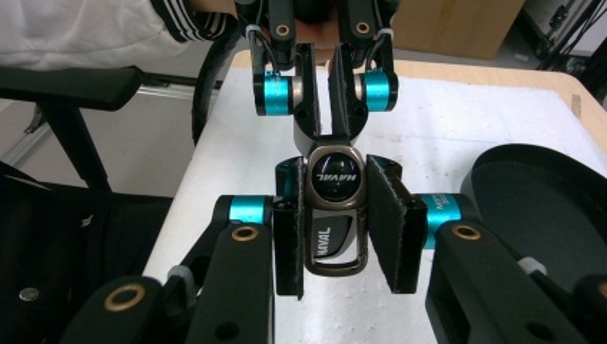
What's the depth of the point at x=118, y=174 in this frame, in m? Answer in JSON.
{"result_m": 1.179}
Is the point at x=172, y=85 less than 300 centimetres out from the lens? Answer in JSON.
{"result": true}
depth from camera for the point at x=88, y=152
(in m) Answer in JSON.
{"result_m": 0.596}
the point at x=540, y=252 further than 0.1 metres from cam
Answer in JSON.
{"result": true}
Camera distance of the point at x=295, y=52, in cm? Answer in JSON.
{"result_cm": 12.3}
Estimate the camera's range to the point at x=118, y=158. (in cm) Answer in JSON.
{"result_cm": 123.2}
